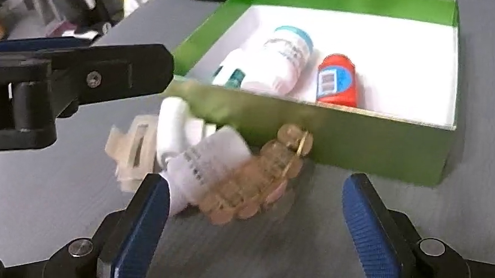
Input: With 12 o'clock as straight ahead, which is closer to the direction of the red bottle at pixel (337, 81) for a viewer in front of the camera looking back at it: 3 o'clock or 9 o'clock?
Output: 9 o'clock
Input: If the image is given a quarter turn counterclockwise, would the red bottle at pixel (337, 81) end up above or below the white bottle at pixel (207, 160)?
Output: above
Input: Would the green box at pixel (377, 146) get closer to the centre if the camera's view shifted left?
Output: no
